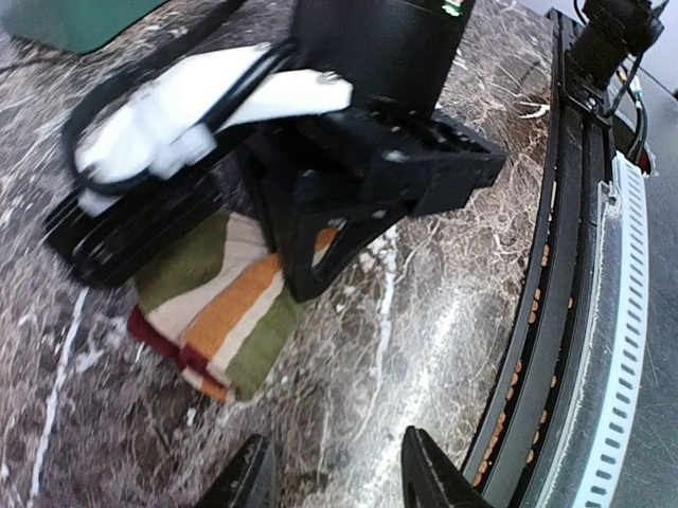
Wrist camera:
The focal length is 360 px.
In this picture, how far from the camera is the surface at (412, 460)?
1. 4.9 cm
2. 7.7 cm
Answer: 2. 7.7 cm
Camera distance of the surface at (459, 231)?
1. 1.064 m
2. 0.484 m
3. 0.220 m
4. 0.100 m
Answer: 3. 0.220 m
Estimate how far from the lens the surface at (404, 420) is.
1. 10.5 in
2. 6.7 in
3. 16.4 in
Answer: 2. 6.7 in
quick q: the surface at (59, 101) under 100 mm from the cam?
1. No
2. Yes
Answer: 1. No
